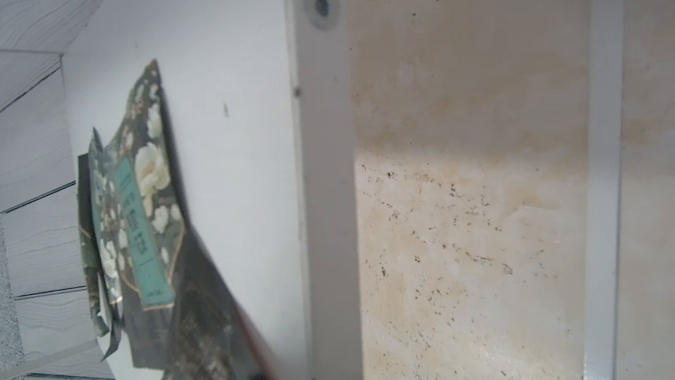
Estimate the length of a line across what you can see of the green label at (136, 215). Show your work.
Real size ≈ 5.4 cm
Opposite edges: (122, 159), (159, 305)
Size in the image = sqrt((159 - 122)^2 + (305 - 159)^2) = 151 px
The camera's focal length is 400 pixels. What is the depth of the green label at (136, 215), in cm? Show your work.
Depth = focal length * real size / size in the image = 400 * 5.4 / 151 = 14.3 cm
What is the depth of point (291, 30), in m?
0.067
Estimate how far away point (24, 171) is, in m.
0.612
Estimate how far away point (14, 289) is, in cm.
62.0
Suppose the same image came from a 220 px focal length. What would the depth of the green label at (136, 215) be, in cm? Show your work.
Depth = focal length * real size / size in the image = 220 * 5.4 / 151 = 7.9 cm
